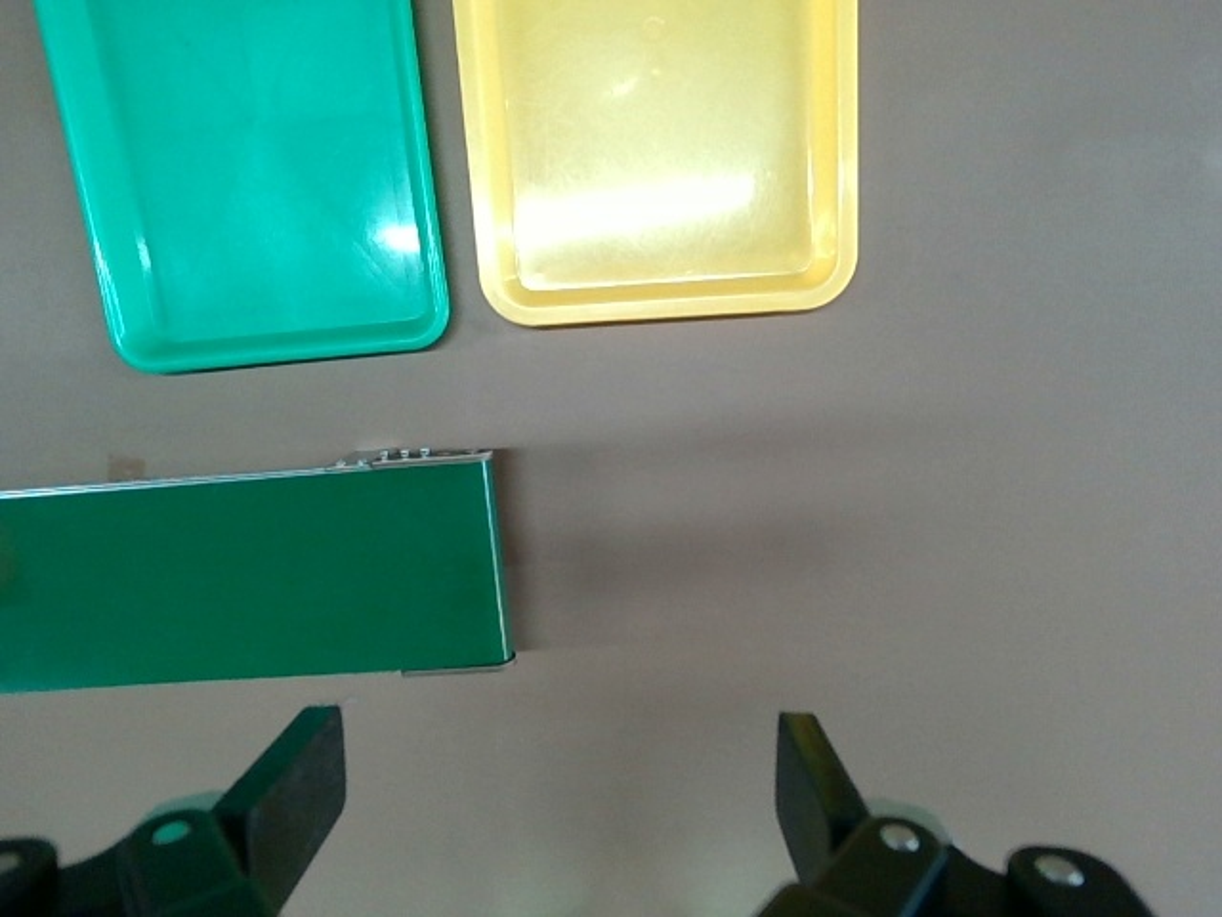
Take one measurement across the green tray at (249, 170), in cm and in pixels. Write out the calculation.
Physical size ≈ 25.2 cm
Opposite edges: (79, 194), (428, 148)
Size in pixels = sqrt((428 - 79)^2 + (194 - 148)^2) = 352 px
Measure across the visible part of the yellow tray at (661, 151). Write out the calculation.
Physical size ≈ 26.8 cm
Opposite edges: (469, 164), (858, 158)
Size in pixels = sqrt((858 - 469)^2 + (164 - 158)^2) = 389 px
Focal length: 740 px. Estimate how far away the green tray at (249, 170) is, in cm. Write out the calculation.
Depth = focal length * physical size / size in pixels = 740 * 25.2 / 352 = 53.0 cm
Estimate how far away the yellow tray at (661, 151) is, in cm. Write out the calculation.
Depth = focal length * physical size / size in pixels = 740 * 26.8 / 389 = 51.0 cm
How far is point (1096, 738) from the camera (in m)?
0.609
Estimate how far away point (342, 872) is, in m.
0.652
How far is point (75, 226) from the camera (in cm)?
54.7
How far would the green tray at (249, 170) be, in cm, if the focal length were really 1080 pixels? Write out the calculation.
Depth = focal length * physical size / size in pixels = 1080 * 25.2 / 352 = 77.3 cm
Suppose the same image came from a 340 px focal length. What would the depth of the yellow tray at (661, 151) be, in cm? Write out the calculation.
Depth = focal length * physical size / size in pixels = 340 * 26.8 / 389 = 23.4 cm
